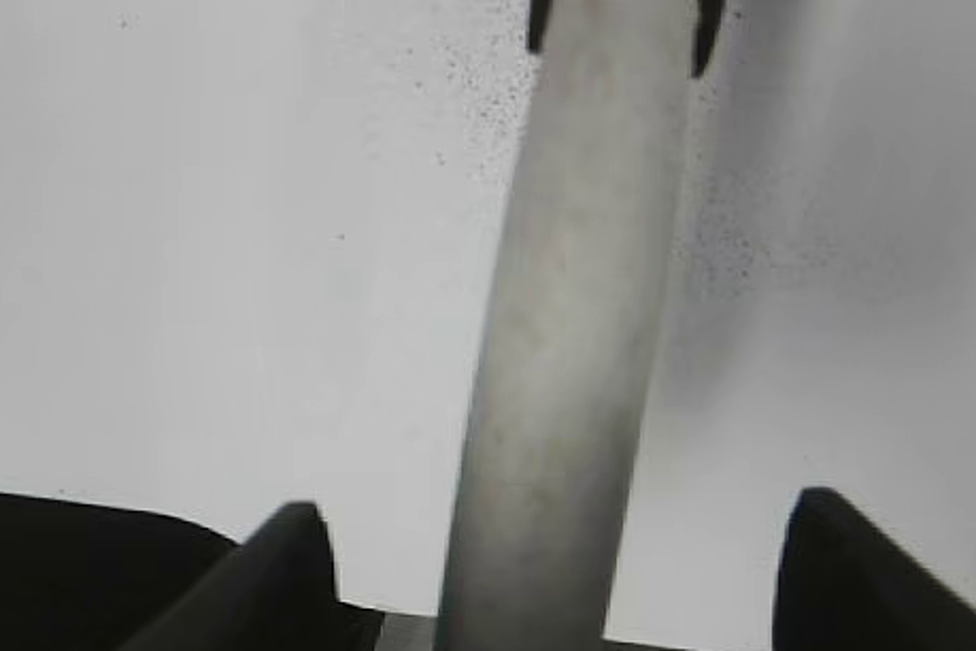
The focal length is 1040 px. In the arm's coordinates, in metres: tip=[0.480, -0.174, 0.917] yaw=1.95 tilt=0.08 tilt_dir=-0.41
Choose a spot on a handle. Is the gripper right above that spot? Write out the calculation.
Handle: at (553, 318)
Going straight down, the gripper lands at: (559, 583)
Offset right in the image ≈ 0.000 m
Offset up in the image ≈ 0.037 m
Image right, in the arm's axes = (cos(yaw), sin(yaw)) = (cos(1.95), sin(1.95)) = (-0.370, 0.929)
Image up, in the arm's axes = (-sin(yaw), cos(yaw)) = (-0.929, -0.370)
Move = offset right · image right + offset up · image up = 0.000 · (-0.370, 0.929) + 0.037 · (-0.929, -0.370) = (-0.034, -0.014) m
Goal = tip + move = (0.480, -0.174) + (-0.034, -0.014) = (0.446, -0.188) m
Distance to move = √((-0.034)² + (-0.014)²) = 0.037 m
Lined up (within 0.02 m)? 0.037 ≥ 0.02, so no
